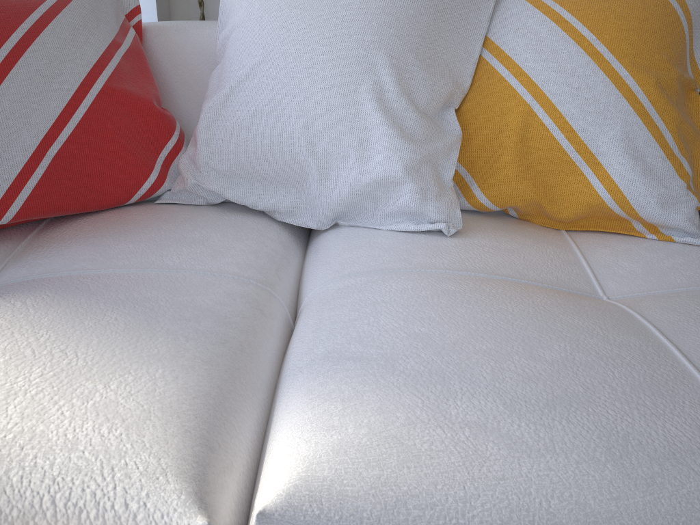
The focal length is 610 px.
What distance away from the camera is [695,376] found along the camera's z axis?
1.91ft

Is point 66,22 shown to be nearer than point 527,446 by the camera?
No

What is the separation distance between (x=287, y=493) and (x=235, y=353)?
0.21m

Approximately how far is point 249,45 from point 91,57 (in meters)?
0.25

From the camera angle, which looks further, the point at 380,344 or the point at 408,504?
the point at 380,344

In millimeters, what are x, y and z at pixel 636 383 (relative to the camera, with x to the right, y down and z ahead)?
(265, 112, 561)

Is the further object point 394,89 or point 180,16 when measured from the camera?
point 180,16

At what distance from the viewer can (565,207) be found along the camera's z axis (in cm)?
95

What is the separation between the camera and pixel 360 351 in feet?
1.98

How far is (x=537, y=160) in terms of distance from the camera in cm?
94

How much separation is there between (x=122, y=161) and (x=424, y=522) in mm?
777

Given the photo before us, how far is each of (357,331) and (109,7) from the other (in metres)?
0.81

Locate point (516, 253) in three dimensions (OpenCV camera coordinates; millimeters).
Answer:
(239, -13, 869)

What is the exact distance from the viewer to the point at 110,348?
59 cm

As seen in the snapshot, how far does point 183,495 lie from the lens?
1.47 feet

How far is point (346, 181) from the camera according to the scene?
93cm

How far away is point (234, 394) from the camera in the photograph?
0.58 metres

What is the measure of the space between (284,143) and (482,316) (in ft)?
1.50

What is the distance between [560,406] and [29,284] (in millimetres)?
642

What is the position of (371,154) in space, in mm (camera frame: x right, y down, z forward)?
(32, -161, 908)

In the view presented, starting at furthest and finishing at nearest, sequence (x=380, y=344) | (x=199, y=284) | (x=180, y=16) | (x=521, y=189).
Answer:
(x=180, y=16) > (x=521, y=189) > (x=199, y=284) > (x=380, y=344)

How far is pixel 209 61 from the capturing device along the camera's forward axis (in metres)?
1.18

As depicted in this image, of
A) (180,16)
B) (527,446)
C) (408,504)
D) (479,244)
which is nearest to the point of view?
(408,504)
